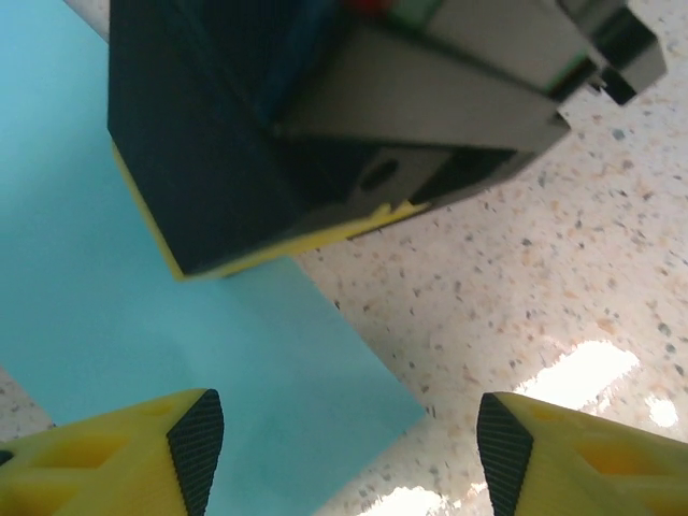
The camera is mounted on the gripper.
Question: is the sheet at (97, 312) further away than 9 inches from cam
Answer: No.

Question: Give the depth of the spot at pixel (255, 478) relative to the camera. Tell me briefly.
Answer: Close to 5.0 inches.

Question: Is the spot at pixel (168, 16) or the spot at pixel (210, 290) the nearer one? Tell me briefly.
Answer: The spot at pixel (168, 16) sits closer.

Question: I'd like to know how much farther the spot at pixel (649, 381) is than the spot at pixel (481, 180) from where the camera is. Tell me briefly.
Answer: Close to 2.1 inches.

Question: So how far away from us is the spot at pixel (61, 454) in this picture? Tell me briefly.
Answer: About 2.6 inches from the camera.

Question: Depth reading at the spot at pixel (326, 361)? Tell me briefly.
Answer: The depth is 5.2 inches.

